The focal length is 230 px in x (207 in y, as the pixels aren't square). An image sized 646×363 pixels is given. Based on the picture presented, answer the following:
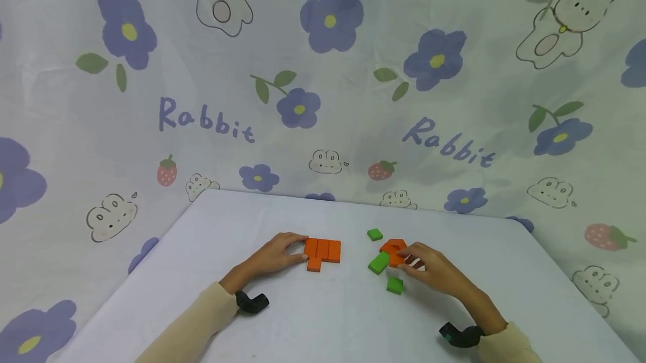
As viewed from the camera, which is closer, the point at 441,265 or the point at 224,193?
the point at 441,265

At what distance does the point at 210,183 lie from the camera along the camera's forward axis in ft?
2.394

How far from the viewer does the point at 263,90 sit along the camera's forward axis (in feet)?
1.751

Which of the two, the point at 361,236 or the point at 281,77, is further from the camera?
the point at 361,236

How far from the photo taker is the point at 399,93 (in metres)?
0.506

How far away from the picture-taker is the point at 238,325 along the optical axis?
1.386 feet

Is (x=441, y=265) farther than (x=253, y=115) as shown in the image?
No

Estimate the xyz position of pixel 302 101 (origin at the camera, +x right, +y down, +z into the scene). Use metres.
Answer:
(-0.061, -0.208, 0.548)

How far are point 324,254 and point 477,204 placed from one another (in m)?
0.496

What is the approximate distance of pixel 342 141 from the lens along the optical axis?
1.990 ft

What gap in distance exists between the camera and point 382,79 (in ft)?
1.614

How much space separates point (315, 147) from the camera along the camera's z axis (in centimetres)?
63.1

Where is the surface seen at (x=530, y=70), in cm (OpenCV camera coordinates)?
(40.2, -24.7, 46.7)

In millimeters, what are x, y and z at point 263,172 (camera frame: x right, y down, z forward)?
(-191, -28, 691)

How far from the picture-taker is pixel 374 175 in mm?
664

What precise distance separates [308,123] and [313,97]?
7.0cm

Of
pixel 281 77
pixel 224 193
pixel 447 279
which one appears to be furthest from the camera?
pixel 224 193

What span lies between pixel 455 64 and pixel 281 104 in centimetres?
38.1

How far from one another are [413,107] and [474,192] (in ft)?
1.162

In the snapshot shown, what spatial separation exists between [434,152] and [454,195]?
18.5cm

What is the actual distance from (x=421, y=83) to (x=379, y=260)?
447 millimetres

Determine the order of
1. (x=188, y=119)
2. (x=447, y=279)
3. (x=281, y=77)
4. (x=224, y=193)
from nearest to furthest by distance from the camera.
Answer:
(x=447, y=279)
(x=281, y=77)
(x=188, y=119)
(x=224, y=193)

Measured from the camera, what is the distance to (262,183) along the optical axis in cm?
71.9
